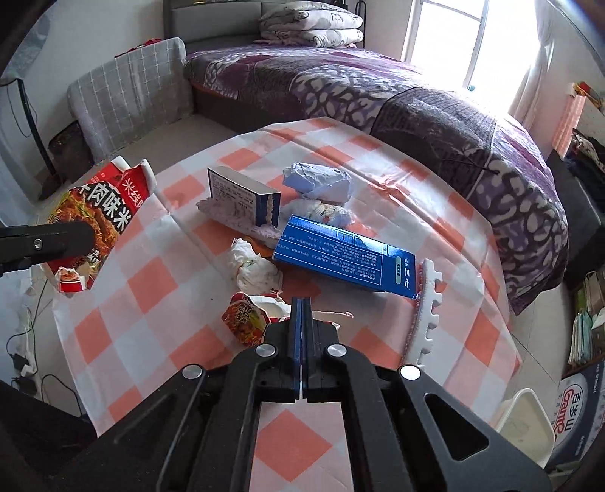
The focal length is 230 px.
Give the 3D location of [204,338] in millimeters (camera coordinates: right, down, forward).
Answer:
(-96, 89, 201)

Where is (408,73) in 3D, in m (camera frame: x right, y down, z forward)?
(0.503, -0.819, 0.792)

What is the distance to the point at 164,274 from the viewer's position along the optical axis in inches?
9.29

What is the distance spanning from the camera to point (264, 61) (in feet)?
2.09

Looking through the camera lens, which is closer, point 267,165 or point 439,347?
point 439,347

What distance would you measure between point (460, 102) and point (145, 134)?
58.79 inches

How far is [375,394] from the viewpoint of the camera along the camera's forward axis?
2.10 inches

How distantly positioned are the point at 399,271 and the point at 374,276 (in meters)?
0.03

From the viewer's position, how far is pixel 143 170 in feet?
0.45

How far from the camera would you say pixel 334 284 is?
0.25 meters

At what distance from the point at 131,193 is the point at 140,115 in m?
1.24

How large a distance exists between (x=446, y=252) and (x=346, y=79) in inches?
20.20

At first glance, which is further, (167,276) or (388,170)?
(388,170)

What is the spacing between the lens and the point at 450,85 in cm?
89.5

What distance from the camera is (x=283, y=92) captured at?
0.59 meters

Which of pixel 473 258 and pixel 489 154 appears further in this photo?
pixel 489 154

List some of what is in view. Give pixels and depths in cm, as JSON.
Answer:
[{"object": "blue box", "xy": [340, 253], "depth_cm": 21.5}, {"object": "torn lid", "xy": [245, 320], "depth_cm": 17.4}]

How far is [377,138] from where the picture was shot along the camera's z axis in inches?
18.60
